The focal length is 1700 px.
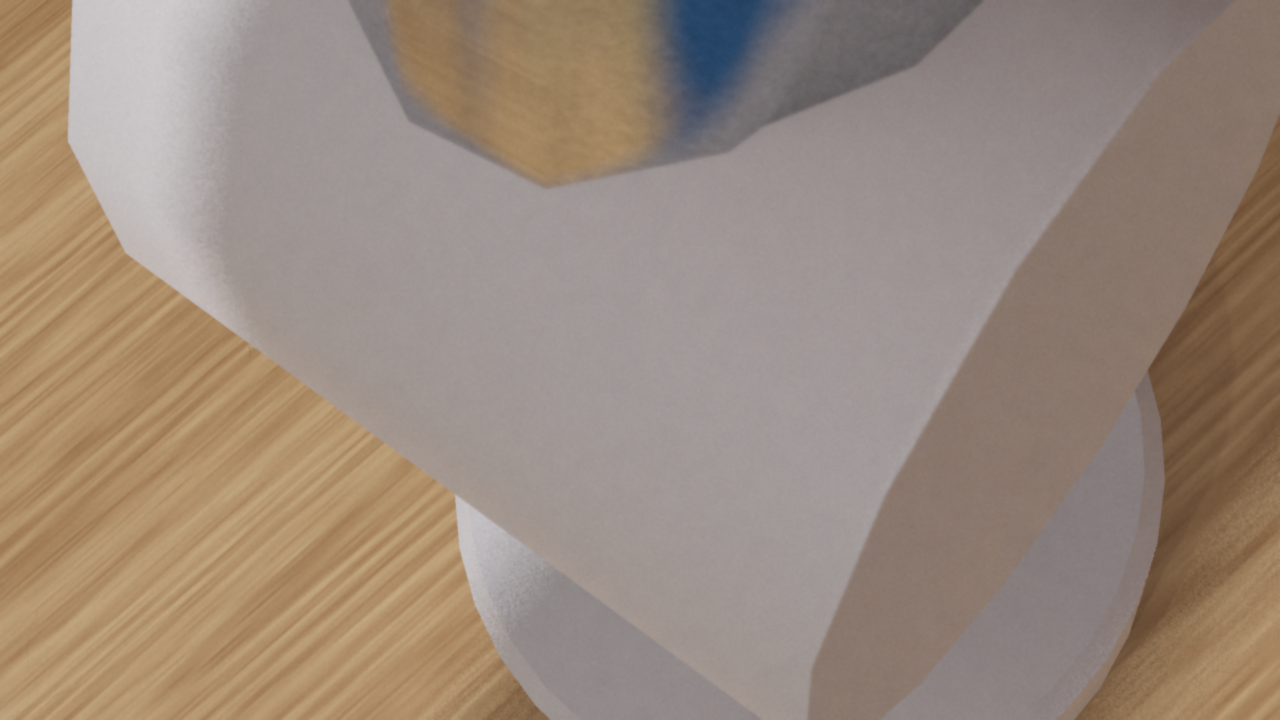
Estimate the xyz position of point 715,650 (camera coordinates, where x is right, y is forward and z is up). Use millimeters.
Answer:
(8, 190, -33)

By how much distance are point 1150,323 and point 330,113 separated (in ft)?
0.378

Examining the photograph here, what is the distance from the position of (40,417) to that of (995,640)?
239 millimetres

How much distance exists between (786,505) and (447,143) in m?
0.053

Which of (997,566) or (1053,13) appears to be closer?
(1053,13)

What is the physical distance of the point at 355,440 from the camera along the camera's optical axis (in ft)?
1.306

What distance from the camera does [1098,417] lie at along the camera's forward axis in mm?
239

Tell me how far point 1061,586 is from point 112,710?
0.696 ft

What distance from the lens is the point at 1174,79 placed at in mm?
166

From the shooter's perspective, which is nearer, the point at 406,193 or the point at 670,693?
the point at 406,193

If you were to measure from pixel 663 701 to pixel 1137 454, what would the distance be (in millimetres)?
102

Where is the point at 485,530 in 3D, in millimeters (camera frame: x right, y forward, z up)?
(-31, 345, -35)

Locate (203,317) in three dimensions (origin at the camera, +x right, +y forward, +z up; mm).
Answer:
(-107, 419, 10)

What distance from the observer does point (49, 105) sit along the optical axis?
45.3cm

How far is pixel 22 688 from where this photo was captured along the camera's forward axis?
0.391m

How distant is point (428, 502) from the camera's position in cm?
38.8

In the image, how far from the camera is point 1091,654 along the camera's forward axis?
31.4 cm

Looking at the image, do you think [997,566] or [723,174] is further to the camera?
[997,566]

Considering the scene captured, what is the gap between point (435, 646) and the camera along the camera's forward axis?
1.231 ft

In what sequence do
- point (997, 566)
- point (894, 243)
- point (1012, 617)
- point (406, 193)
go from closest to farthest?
point (894, 243)
point (406, 193)
point (997, 566)
point (1012, 617)

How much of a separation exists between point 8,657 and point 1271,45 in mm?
314

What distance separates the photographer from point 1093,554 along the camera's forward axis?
0.319 metres

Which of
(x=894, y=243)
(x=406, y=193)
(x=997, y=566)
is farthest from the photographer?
(x=997, y=566)
